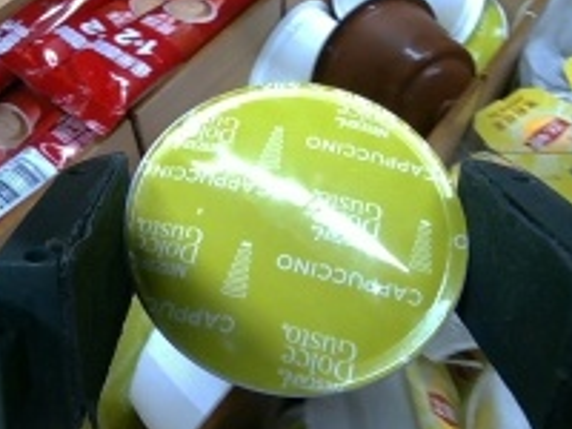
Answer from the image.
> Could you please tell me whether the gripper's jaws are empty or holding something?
Holding something
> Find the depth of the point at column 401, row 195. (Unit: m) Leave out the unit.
0.089
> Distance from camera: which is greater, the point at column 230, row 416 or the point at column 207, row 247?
point at column 230, row 416
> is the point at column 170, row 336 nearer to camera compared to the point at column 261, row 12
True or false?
true
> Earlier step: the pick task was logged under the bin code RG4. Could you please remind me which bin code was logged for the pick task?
The bin code logged for the pick task was RG4.
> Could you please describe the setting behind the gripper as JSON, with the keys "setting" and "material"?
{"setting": "compartments holding packets and capsules", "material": "wood-like"}
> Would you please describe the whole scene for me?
A round, yellow-green coffee capsule lid printed with "Dolce Gusto" and "Cappuccino" sits between two dark gripper jaws. Behind it are red packets at the upper left, a brown capsule and some white ones at the top, and yellow packets at the right. The items appear to be sorted into wooden compartments.
